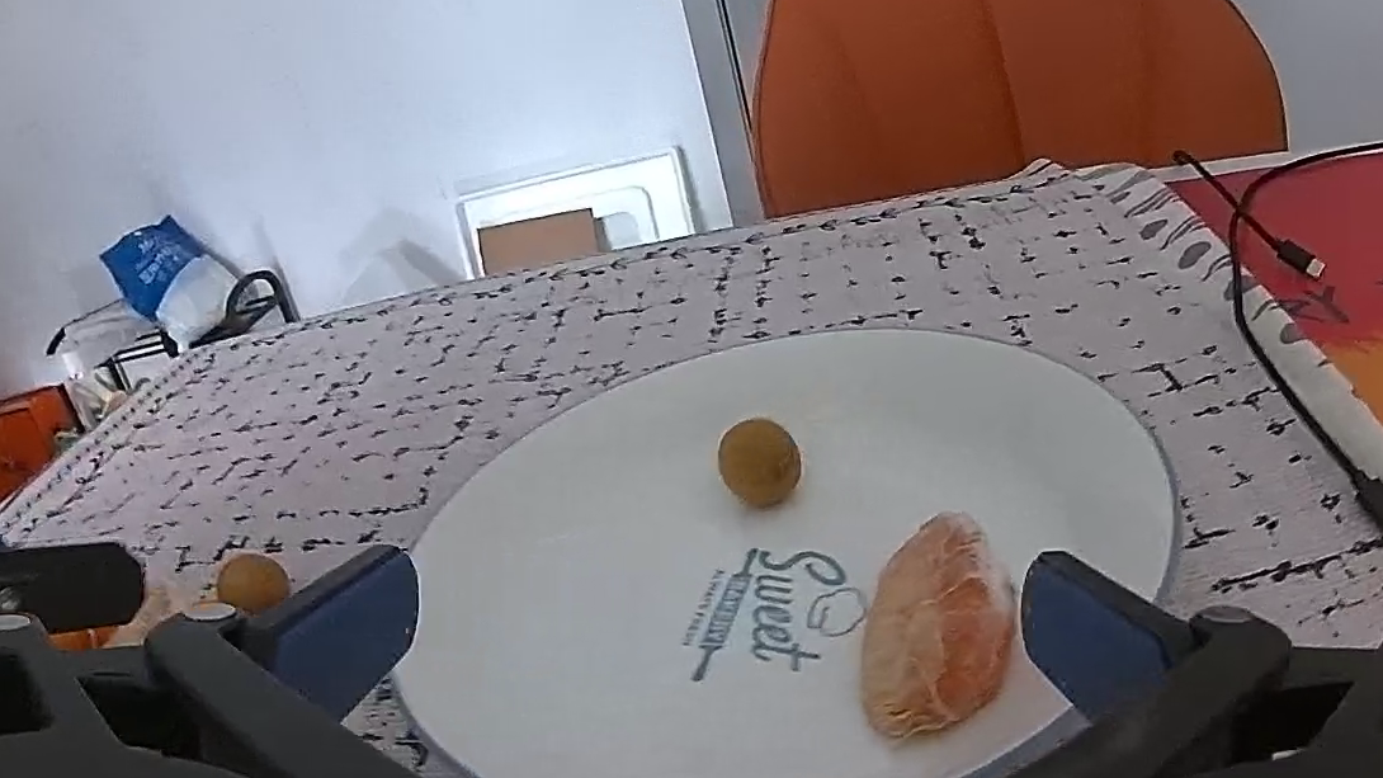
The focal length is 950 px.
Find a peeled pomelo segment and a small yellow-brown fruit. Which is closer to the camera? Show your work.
Peeled pomelo segment: at (944, 622), depth ≈ 20.3 cm
Small yellow-brown fruit: at (754, 462), depth ≈ 28.7 cm
Depths: 20.3 < 28.7
Answer: peeled pomelo segment
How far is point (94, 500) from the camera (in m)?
0.430
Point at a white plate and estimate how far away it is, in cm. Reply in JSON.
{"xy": [571, 668], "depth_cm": 24.3}
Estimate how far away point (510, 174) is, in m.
1.834
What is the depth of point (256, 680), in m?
0.073
